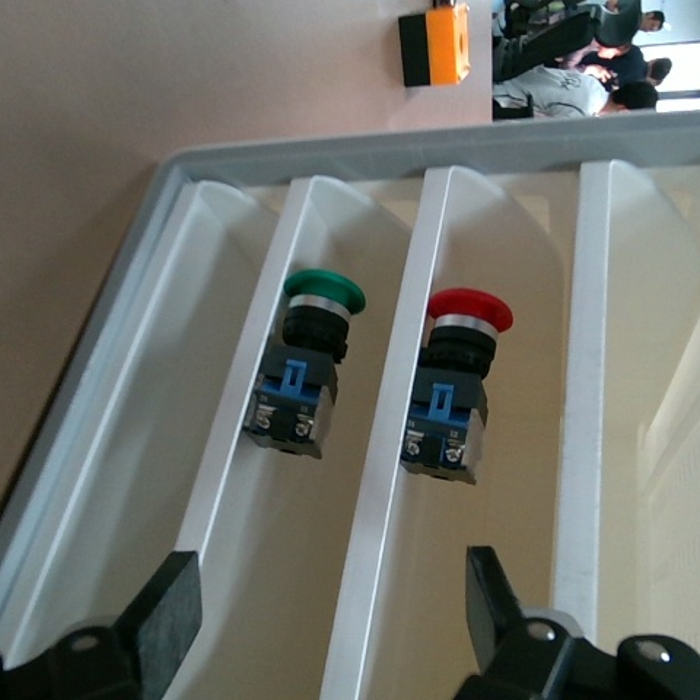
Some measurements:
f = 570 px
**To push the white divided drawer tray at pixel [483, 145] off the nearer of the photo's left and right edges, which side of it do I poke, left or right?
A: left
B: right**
A

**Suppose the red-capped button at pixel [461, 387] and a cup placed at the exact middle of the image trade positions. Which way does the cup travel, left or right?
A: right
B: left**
A

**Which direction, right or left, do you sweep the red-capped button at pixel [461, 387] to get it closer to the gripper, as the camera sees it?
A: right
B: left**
B

